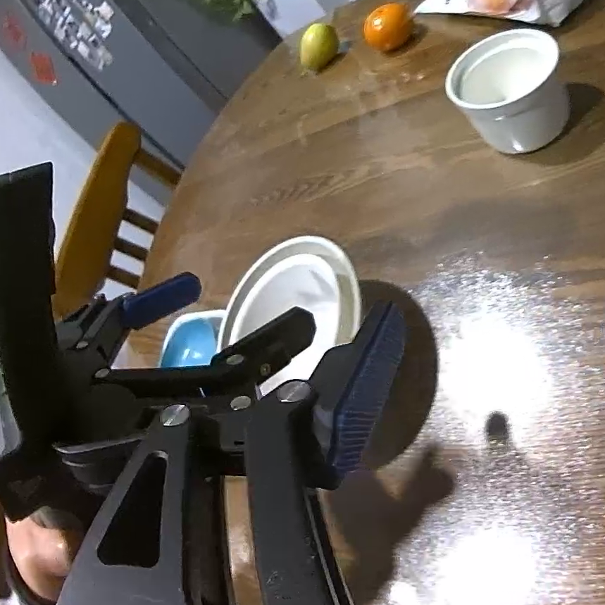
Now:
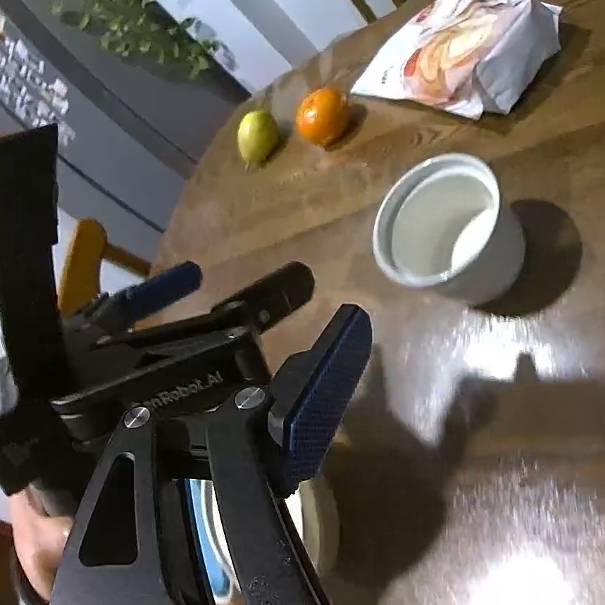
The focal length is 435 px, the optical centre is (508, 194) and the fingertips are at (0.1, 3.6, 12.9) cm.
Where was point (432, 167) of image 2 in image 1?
[501, 39]
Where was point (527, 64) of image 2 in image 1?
out of view
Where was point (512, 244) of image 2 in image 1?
[559, 107]
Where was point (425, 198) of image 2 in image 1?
[491, 62]
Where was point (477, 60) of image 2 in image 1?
out of view
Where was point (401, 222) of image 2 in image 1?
[470, 75]
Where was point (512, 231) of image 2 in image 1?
[560, 98]
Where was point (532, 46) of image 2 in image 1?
out of view
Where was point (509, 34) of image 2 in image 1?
out of view
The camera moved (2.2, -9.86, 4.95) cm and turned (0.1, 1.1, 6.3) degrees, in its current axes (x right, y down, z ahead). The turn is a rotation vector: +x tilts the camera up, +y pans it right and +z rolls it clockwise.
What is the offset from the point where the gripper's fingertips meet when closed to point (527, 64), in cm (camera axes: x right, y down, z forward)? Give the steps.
Match in image 1: out of view, so can't triangulate
Estimated depth ≈ 33.0 cm
Right of the camera ≈ 1.5 cm
Down from the camera ≈ -10.2 cm
From the fingertips = (right, down, depth) - fingertips = (1.5, -10.2, 33.0) - (0.1, 3.6, 12.9) = (1.4, -13.8, 20.1) cm
Is that point where the fingertips would close? no
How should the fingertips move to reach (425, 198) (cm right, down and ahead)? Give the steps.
Match in image 1: (491, 62)
Lens distortion: small
Without the rotation = (491, 62) rotated by (-0.1, -1.1, -6.3) degrees = (468, 66)
Shift in y = 66 - 198 = -132 px
Pixels from centre = 66 - 194 = -128 px
Depth = (focal length * move down - pixels from centre * move ahead) / shift = (435 * (-9.86) - (-128) * 4.95) / (-132) = (-4289.1 - (-633.6)) / (-132) = -3655.5 / (-132) = 27.7 cm
Right of the camera = (x - centre x) * depth / focal length = (425 - 508) * 27.7 / 435 = -5.3 cm
Down from the camera = (y - centre y) * depth / focal length = (198 - 194) * 27.7 / 435 = 0.3 cm
From the fingertips = (right, down, depth) - fingertips = (-5.3, 0.3, 27.7) - (0.1, 3.6, 12.9) = (-5.4, -3.3, 14.8) cm
Is that point where the fingertips would close? no
